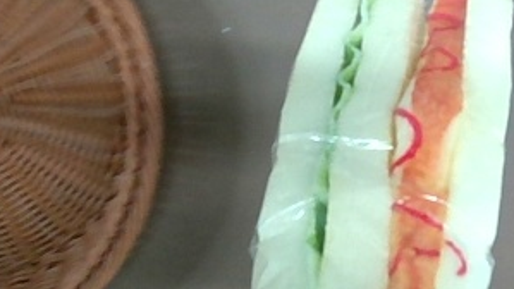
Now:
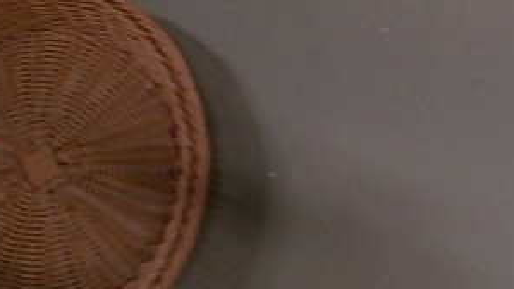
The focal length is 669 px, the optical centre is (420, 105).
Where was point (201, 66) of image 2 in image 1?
out of view
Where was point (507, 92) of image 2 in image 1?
out of view
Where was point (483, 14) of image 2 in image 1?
out of view
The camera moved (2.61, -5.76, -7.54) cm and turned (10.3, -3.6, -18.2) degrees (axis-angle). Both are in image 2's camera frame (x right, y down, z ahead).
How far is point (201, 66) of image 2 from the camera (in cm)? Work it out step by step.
Same point in image 1: out of view, so can't triangulate
Depth by eye ≈ 52.5 cm
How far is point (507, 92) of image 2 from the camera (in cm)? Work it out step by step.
Same point in image 1: out of view, so can't triangulate
Depth by eye ≈ 50.5 cm
